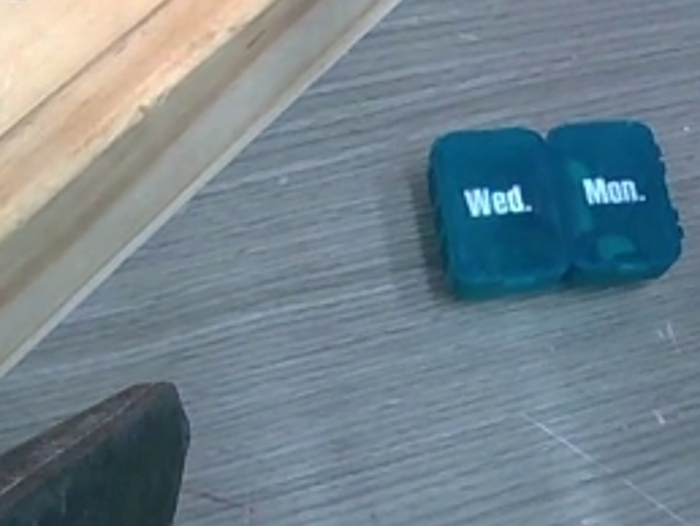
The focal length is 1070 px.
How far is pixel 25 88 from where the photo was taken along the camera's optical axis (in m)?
0.276

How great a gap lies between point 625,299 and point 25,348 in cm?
14.4

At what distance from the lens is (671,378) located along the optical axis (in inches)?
10.22

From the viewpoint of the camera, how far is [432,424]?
9.91 inches

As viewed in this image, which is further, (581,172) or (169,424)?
(581,172)

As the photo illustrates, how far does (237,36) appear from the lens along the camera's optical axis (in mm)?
233

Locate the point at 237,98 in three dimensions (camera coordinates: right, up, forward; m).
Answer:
(-0.025, 0.038, 0.255)

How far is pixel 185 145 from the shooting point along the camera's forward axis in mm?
250

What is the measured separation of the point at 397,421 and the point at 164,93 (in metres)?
0.091

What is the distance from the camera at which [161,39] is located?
8.97 inches

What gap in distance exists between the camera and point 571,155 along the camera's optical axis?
0.843ft

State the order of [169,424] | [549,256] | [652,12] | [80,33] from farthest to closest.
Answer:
[652,12], [80,33], [549,256], [169,424]

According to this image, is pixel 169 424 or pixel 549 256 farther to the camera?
pixel 549 256

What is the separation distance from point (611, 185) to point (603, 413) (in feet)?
0.184

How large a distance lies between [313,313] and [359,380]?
0.020 meters

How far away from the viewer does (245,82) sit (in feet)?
0.832

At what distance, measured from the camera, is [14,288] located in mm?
226

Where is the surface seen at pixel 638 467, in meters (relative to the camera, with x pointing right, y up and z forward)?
(0.070, -0.050, 0.250)

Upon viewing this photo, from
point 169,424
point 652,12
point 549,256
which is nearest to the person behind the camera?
point 169,424

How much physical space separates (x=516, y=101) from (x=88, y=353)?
0.422 ft

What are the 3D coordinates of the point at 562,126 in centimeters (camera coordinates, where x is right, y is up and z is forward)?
(5.3, 3.4, 26.1)

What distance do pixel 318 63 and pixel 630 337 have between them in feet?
0.354

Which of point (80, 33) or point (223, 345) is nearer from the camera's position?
point (223, 345)
